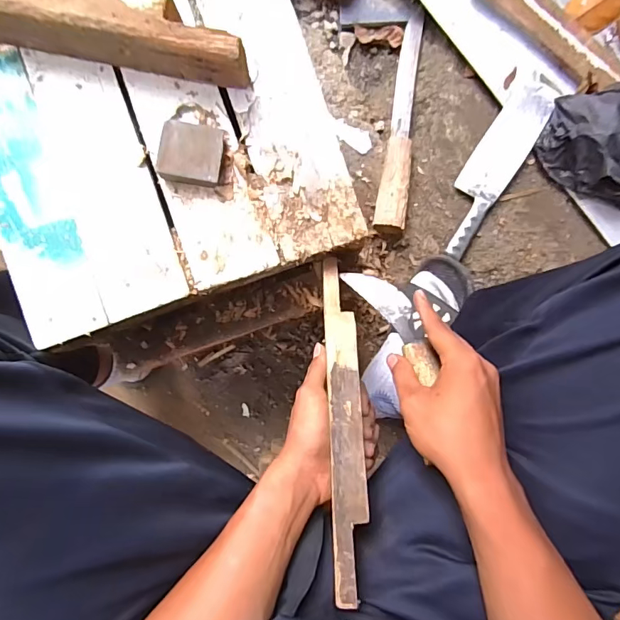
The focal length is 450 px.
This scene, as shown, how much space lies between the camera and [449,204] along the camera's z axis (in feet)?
2.541

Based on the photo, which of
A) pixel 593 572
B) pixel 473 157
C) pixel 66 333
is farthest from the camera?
pixel 473 157

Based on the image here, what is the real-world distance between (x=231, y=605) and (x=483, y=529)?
192mm

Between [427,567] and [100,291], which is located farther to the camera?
[100,291]

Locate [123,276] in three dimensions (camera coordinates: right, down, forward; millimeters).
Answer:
(-177, -32, 424)

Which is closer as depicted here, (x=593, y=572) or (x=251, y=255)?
(x=593, y=572)

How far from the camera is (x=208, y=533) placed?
0.364 metres

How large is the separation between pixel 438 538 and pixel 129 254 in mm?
371

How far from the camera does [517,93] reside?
745mm

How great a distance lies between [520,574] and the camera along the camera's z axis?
0.299 meters

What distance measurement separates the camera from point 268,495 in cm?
37.1

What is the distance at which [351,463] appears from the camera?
0.371m

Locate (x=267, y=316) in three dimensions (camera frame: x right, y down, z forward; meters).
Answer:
(-0.048, 0.007, 0.502)

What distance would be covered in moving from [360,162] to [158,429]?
55.4 centimetres

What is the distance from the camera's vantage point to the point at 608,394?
337 millimetres

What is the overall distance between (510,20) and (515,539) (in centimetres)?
75.5

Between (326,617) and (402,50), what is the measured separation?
822mm

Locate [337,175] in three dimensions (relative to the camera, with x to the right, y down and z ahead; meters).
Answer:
(0.025, -0.124, 0.423)

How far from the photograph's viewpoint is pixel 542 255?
78.6 cm

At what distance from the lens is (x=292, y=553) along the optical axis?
0.379 meters

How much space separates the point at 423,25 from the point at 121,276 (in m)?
0.677

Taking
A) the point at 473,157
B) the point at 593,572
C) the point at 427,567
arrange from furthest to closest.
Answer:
1. the point at 473,157
2. the point at 427,567
3. the point at 593,572

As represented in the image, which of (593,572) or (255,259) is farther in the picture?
(255,259)
